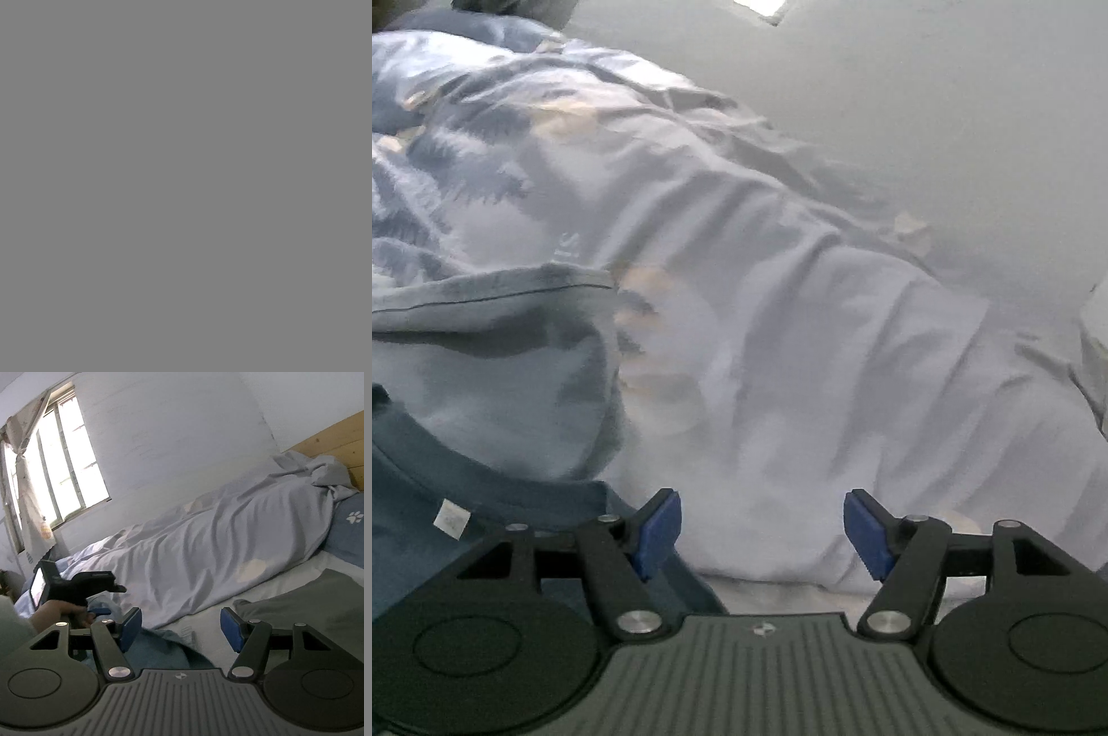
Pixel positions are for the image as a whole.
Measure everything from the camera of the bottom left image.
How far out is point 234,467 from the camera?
1.183 metres

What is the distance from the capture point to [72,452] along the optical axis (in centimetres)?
129.3

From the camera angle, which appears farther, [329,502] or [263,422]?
[263,422]

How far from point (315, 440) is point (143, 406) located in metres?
1.058

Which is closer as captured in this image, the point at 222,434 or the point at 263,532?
the point at 263,532

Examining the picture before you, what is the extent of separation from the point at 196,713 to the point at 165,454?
1320mm

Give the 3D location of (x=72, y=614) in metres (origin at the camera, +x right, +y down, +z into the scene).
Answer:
(-0.175, 0.096, 0.292)

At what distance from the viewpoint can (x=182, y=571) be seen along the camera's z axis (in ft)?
2.276

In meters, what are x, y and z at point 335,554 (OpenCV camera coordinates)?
(0.438, -0.002, 0.482)

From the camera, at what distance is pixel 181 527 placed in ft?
2.807

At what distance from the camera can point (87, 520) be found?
4.131 feet

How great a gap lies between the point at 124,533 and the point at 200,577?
24.34 inches

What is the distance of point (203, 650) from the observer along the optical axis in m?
0.357

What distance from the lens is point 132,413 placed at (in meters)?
1.133

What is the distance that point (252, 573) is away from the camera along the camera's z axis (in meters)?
0.561

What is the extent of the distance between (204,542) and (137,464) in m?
0.783

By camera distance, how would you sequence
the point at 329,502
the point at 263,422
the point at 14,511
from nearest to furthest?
1. the point at 329,502
2. the point at 263,422
3. the point at 14,511
